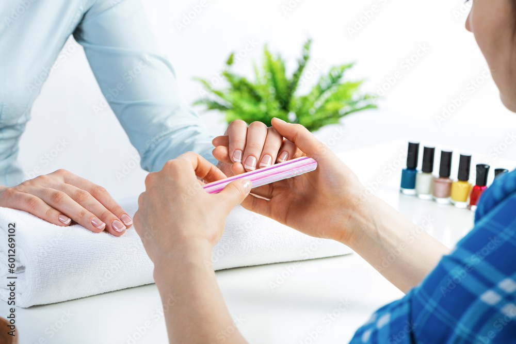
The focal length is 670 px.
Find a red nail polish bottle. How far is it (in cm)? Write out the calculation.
Pixel: (479, 185)
Edges: (471, 209), (485, 164)
Size in the image = sqrt((485 - 471)^2 + (209 - 164)^2) = 47 px
Physical size ≈ 6.9 cm
Distance = focal length * physical size / size in the image = 670 * 6.9 / 47 = 98.4 cm
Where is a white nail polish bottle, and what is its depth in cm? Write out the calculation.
Pixel: (425, 175)
Edges: (423, 199), (429, 147)
Size in the image = sqrt((429 - 423)^2 + (199 - 147)^2) = 52 px
Physical size ≈ 8.2 cm
Distance = focal length * physical size / size in the image = 670 * 8.2 / 52 = 105.7 cm
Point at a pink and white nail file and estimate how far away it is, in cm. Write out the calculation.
Pixel: (268, 174)
Edges: (205, 188), (316, 162)
Size in the image = sqrt((316 - 205)^2 + (188 - 162)^2) = 114 px
Physical size ≈ 12.9 cm
Distance = focal length * physical size / size in the image = 670 * 12.9 / 114 = 75.8 cm
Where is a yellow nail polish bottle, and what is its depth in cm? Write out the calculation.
Pixel: (462, 183)
Edges: (458, 207), (466, 155)
Size in the image = sqrt((466 - 458)^2 + (207 - 155)^2) = 53 px
Physical size ≈ 7.9 cm
Distance = focal length * physical size / size in the image = 670 * 7.9 / 53 = 99.9 cm
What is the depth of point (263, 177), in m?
0.742
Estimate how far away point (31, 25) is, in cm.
95.7
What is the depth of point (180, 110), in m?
1.012
